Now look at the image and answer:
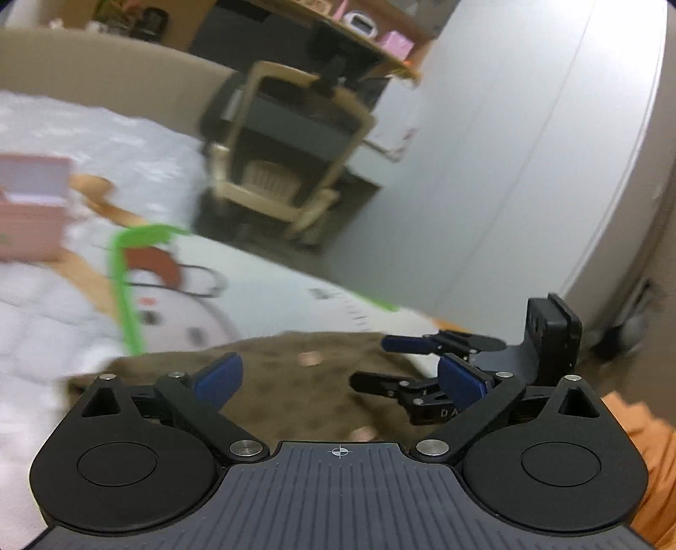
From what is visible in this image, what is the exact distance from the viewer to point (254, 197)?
1.02m

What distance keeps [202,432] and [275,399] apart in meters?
0.16

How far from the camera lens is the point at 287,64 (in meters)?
1.41

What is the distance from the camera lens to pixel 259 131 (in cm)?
96.9

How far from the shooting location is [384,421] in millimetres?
255

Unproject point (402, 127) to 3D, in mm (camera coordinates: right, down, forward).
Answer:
(344, -844, 1570)

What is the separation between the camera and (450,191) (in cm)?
122.5

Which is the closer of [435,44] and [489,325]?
[489,325]

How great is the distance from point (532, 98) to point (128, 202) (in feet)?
4.30

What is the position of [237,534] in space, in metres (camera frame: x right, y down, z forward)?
(-0.016, 0.040, 0.036)

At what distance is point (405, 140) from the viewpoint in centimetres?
156.7

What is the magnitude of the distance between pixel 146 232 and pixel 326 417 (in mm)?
325

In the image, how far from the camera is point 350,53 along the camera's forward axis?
79.3cm

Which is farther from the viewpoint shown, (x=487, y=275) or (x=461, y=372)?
(x=487, y=275)

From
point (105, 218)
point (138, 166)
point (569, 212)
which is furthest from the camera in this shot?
point (569, 212)

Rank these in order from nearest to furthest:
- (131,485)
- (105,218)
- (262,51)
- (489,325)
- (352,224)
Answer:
(131,485) → (105,218) → (489,325) → (262,51) → (352,224)

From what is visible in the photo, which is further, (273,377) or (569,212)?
(569,212)

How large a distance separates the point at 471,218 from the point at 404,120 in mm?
803

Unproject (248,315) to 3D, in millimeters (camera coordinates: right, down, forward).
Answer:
(-97, 37, 326)

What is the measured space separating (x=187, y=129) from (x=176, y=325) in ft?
3.82

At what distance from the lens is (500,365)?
0.745 ft

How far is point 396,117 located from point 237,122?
0.97m

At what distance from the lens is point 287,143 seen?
1.01m
